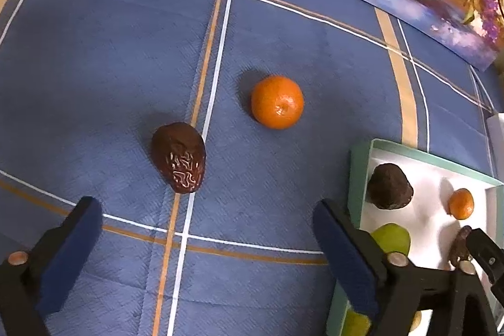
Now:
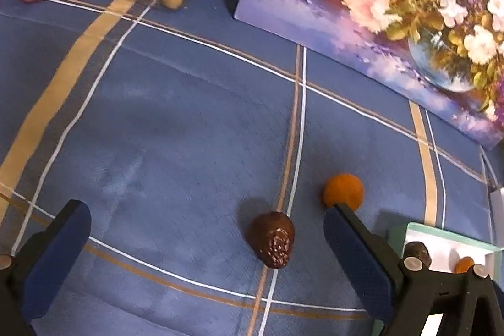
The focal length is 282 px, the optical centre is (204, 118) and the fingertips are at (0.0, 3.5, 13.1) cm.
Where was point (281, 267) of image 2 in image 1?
[191, 191]
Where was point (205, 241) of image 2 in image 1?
[103, 163]
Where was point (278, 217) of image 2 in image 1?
[179, 127]
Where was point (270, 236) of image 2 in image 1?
[167, 151]
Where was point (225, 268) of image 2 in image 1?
[128, 194]
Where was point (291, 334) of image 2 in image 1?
[219, 280]
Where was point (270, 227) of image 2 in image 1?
[166, 139]
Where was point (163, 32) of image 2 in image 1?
out of view
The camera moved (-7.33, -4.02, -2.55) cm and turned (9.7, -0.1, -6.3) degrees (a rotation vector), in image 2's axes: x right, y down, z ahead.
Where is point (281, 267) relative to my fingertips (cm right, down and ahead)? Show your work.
Match in image 1: (191, 191)
Lens distortion: too large to triangulate
Depth by eye ≈ 18.5 cm
Right of the camera ≈ 5.8 cm
Down from the camera ≈ 11.1 cm
From the fingertips = (right, down, depth) − fingertips = (5.8, 11.1, 18.5) − (0.0, 3.5, 13.1) = (5.8, 7.6, 5.4) cm
If I closed now, would that point be between the fingertips? no
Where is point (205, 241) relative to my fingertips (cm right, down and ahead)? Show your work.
Match in image 1: (103, 163)
Lens distortion: small
Without the rotation = (103, 163) rotated by (-9.7, 0.1, 6.3) degrees = (92, 202)
Disparity in x = 92 − 205 = -113 px
Pixels from centre = 92 − 204 = -112 px
Depth = (focal length × move right − pixels from centre × move ahead) ÷ disparity = (282 × (-7.33) − (-112) × (-2.55)) ÷ (-113) = (-2067.06 − 285.6) ÷ (-113) = -2352.66 ÷ (-113) = 20.8 cm
Right of the camera ≈ 0.1 cm
Down from the camera ≈ 9.8 cm
From the fingertips = (right, down, depth) − fingertips = (0.1, 9.8, 20.8) − (0.0, 3.5, 13.1) = (0.1, 6.3, 7.7) cm
If I closed now, would that point be between the fingertips? no
